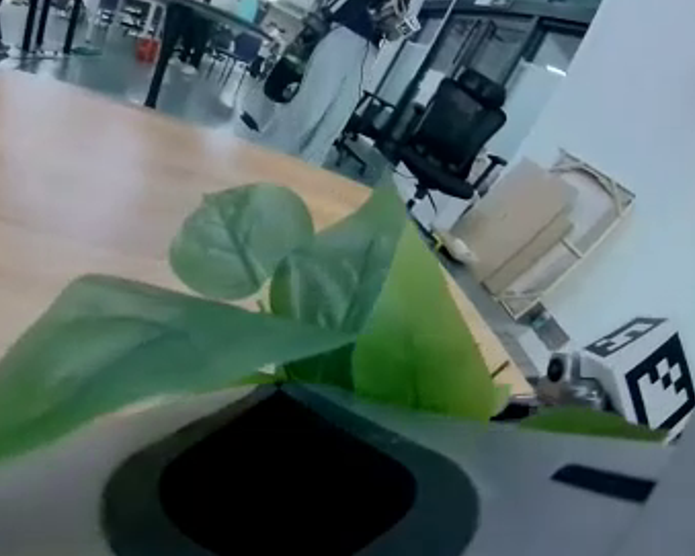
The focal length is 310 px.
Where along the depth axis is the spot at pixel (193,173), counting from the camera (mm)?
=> 429 millimetres
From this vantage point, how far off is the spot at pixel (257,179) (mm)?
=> 538 millimetres
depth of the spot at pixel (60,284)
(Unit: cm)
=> 18.7 centimetres
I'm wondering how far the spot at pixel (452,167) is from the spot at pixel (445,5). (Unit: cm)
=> 380.5 centimetres
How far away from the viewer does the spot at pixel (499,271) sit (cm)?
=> 243.0 centimetres
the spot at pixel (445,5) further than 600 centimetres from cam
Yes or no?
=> no
